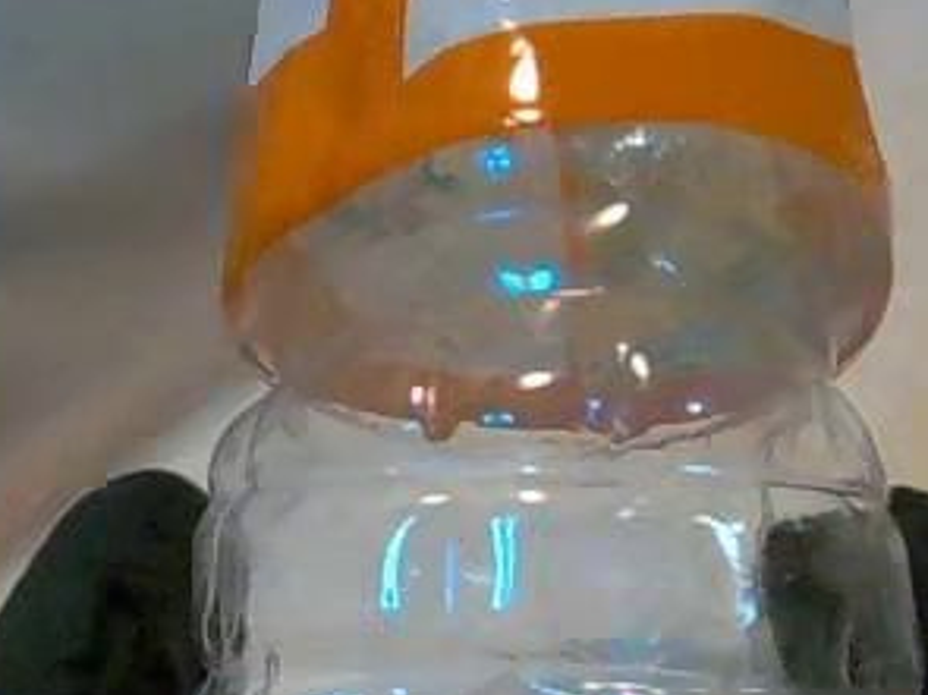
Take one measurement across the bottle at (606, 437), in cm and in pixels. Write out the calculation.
Actual span ~ 4.3 cm
Opposite edges: (224, 437), (869, 437)
Apparent span = 869 - 224 = 645 px
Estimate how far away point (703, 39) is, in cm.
7.5
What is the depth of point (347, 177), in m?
0.079
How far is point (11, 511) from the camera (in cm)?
39.5
